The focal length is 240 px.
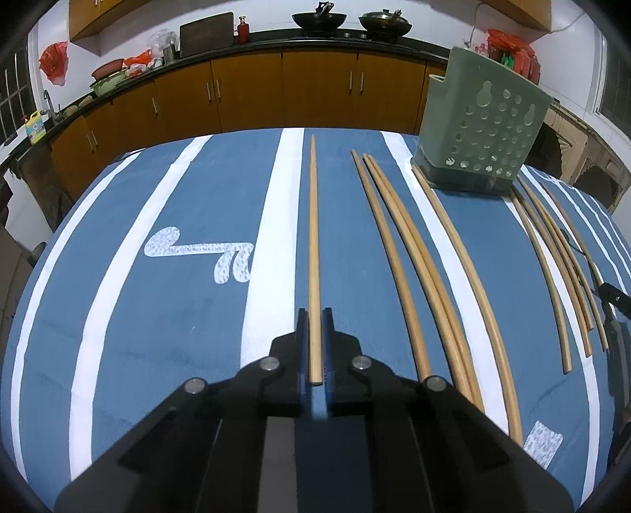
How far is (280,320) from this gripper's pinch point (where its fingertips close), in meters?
0.020

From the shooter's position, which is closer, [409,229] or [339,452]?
[339,452]

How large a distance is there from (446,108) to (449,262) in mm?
133

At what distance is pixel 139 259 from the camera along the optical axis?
157mm

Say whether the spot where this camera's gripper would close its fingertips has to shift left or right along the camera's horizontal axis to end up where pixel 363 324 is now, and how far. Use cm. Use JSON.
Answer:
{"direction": "right", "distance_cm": 2.7}

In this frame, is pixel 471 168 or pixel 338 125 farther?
pixel 338 125

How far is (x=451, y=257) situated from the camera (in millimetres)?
163

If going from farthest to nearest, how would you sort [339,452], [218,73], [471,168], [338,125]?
[338,125]
[218,73]
[471,168]
[339,452]

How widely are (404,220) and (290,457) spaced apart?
176mm

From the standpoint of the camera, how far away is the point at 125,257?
158 millimetres

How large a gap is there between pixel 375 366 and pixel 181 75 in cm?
153.2

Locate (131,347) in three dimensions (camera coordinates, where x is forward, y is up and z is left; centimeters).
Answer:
(11.3, -5.7, 11.7)

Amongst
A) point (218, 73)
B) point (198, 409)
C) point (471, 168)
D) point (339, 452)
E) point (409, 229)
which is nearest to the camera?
point (198, 409)

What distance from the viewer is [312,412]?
0.329 feet

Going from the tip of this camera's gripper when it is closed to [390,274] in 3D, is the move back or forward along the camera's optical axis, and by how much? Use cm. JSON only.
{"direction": "forward", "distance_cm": 2.3}

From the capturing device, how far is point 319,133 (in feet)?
0.939

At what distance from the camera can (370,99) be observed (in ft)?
3.603

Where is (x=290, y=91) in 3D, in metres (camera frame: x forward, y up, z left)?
(1.066, 0.882, 0.134)

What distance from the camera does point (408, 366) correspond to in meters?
0.114

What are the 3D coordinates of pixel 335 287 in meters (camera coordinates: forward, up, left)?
(0.146, -0.019, -0.012)

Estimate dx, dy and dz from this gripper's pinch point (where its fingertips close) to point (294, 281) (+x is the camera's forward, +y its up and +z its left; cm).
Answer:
(1.8, 2.0, 1.3)

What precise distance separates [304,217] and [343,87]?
4.057ft

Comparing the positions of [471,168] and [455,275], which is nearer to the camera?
[455,275]

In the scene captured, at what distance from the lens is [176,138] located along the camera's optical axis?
1214 millimetres

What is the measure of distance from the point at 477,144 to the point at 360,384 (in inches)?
9.06

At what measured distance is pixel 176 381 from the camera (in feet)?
0.344

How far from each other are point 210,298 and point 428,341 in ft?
0.438
